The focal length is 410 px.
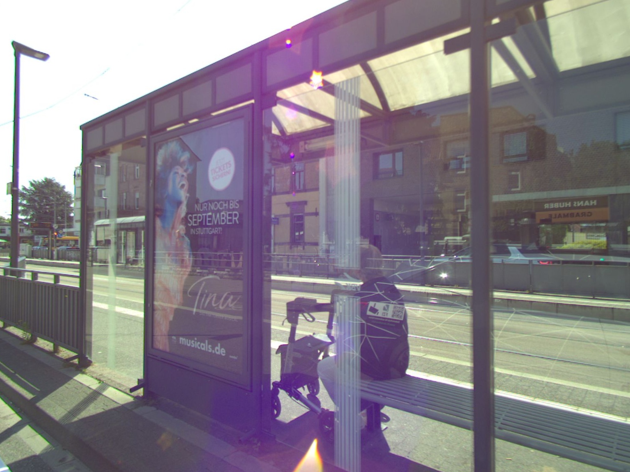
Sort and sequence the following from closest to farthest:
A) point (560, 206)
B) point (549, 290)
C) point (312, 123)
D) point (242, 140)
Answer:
point (312, 123) → point (242, 140) → point (549, 290) → point (560, 206)

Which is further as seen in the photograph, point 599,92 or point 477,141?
point 599,92

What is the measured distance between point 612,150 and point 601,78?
1910cm

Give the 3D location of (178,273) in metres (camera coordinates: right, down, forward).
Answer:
(-6.46, 1.71, 18.96)

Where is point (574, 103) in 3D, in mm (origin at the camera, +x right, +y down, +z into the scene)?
(1908, -949, 3121)

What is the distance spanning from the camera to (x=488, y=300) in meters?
10.3

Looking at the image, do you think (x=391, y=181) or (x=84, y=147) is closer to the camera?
(x=391, y=181)

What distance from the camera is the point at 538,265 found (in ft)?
38.3

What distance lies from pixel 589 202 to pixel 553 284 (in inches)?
633

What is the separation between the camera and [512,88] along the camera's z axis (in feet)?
5.81

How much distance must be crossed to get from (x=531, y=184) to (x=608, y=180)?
2.95 metres

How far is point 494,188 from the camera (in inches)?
72.2

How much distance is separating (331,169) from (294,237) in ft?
1.53

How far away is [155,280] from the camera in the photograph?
1913 cm

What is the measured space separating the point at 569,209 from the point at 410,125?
27592mm

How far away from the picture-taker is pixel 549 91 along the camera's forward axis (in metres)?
3.21

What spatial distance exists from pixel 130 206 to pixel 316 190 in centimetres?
4925

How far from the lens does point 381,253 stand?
2606 millimetres

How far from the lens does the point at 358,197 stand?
2.19 m

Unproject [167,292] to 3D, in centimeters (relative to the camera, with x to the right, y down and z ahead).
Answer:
(-508, 187, 1378)

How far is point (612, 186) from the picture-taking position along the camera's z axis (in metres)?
18.6

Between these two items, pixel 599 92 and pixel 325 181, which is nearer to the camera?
pixel 325 181

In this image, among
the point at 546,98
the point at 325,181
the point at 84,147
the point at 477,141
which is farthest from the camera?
the point at 84,147
